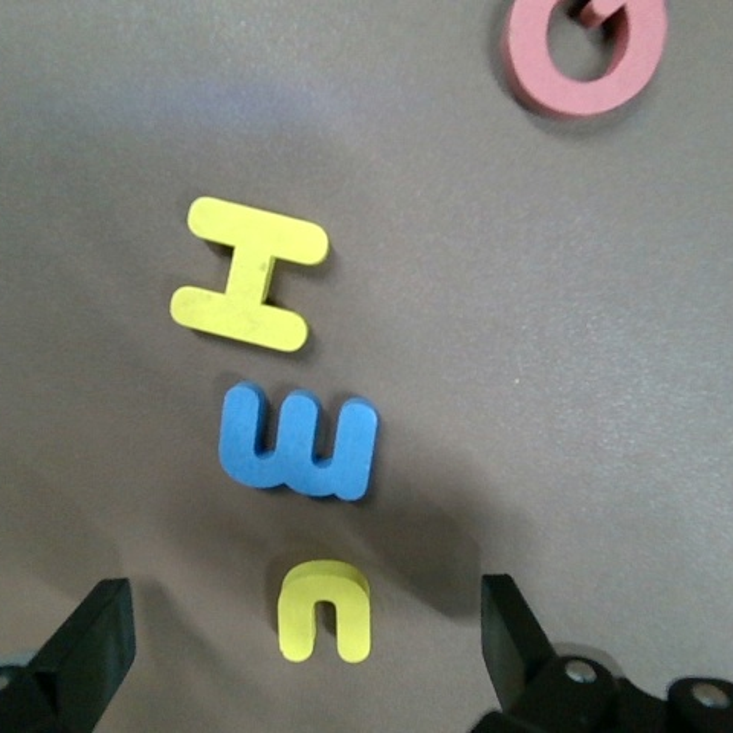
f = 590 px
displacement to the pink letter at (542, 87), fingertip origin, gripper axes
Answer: Right by 5.3 cm, up by 12.4 cm, back by 2.3 cm
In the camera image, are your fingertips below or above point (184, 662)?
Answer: Above
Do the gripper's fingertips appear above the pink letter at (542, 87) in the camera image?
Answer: No
